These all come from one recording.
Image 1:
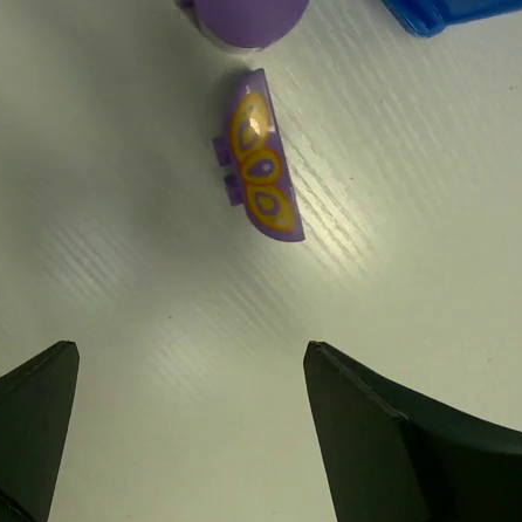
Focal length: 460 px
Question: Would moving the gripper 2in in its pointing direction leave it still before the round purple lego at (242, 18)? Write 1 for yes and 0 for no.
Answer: 1

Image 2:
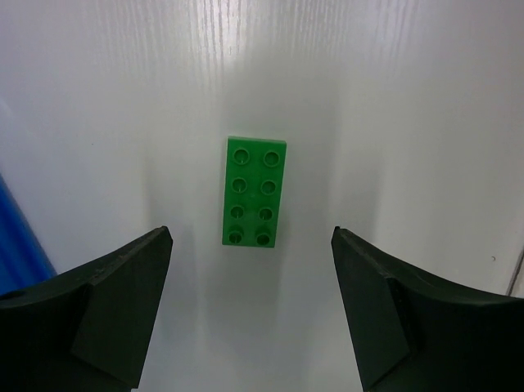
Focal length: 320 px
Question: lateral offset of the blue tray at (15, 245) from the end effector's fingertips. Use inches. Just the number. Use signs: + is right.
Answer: -5.4

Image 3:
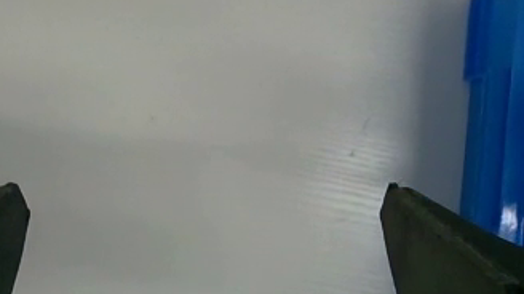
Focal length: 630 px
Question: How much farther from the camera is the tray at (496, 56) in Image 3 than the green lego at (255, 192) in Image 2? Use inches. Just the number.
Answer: 5.5

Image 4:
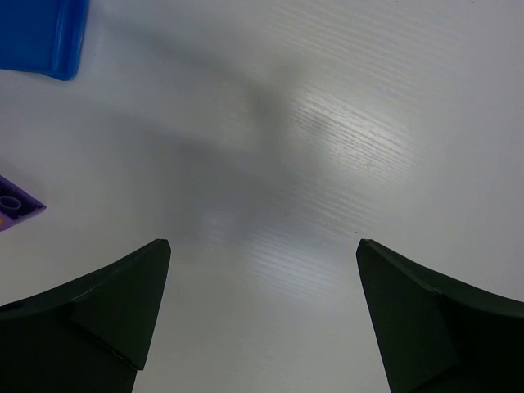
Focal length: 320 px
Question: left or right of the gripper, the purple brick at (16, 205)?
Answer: left

